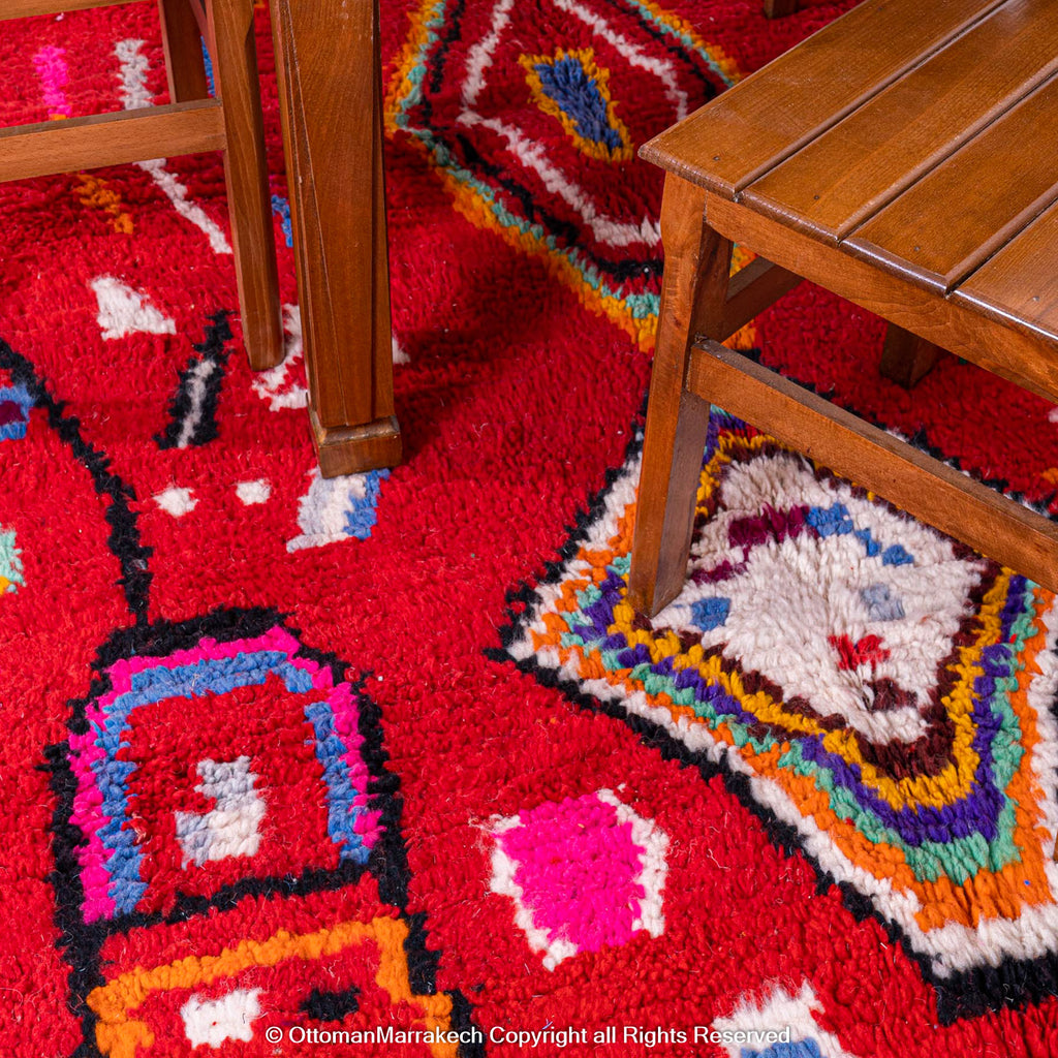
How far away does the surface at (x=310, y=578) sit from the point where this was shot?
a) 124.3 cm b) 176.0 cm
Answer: b) 176.0 cm
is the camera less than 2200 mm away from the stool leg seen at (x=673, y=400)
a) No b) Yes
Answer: b) Yes
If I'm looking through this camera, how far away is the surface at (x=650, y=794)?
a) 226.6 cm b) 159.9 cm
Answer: b) 159.9 cm
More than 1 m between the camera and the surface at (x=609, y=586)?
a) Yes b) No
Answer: a) Yes
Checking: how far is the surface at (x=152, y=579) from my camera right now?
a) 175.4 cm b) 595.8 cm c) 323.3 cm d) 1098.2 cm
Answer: a) 175.4 cm
